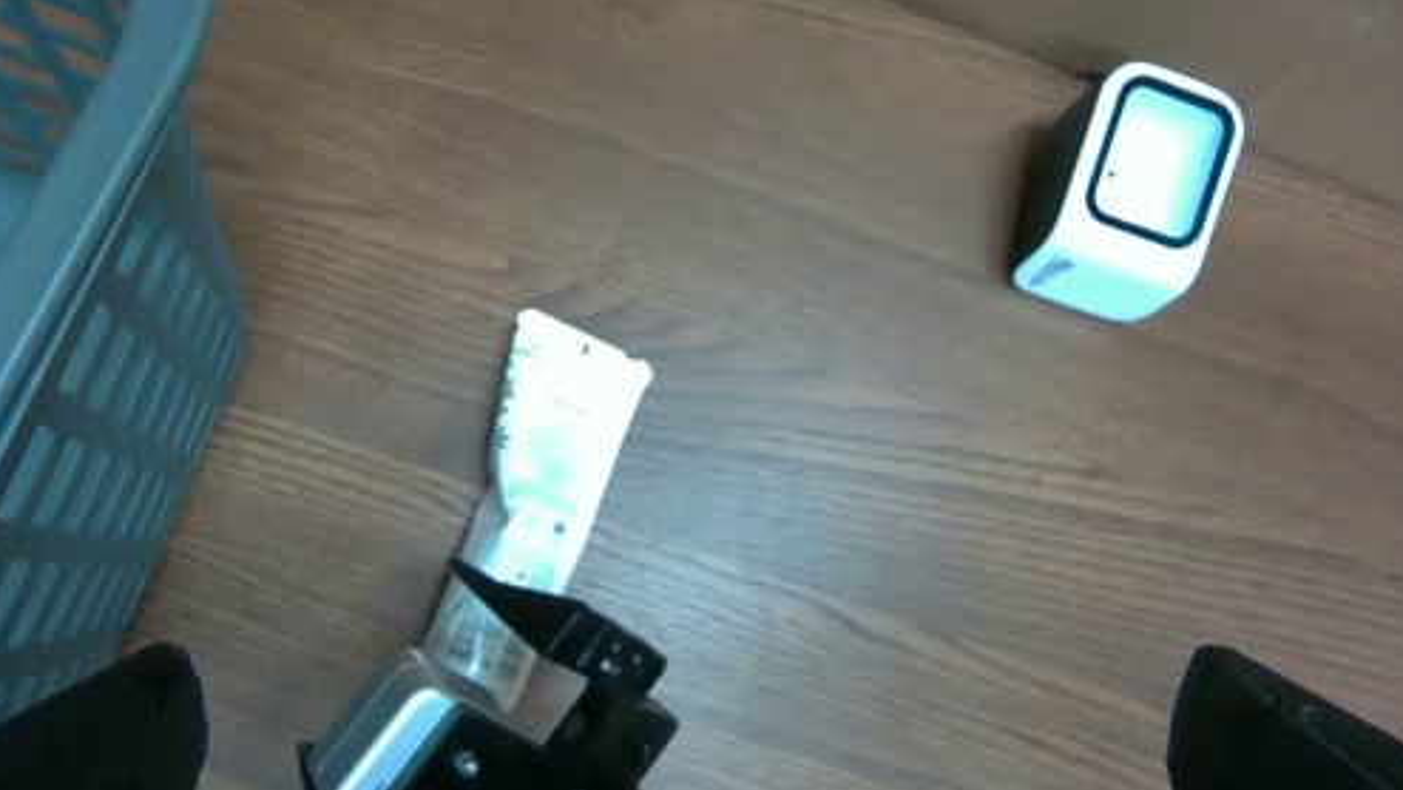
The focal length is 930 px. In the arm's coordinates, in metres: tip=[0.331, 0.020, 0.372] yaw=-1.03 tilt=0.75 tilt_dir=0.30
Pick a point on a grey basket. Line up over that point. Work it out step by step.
Grey basket: pixel (1, 302)
Where the gripper would land: (501, 638)
Offset right in the image ≈ -0.121 m
Offset up in the image ≈ 0.072 m
Image right, in the arm's axes = (cos(yaw), sin(yaw)) = (cos(-1.03), sin(-1.03)) = (0.515, -0.857)
Image up, in the arm's axes = (-sin(yaw), cos(yaw)) = (0.857, 0.515)
Move = offset right × image right + offset up × image up = -0.121 × (0.515, -0.857) + 0.072 × (0.857, 0.515) = (-0.001, 0.141) m
Target = tip + move = (0.331, 0.020) + (-0.001, 0.141) = (0.330, 0.161) m
Distance to move = √((-0.001)² + 0.141²) = 0.141 m
Lined up to begin with (within 0.02 m)? 0.141 ≥ 0.02, so no
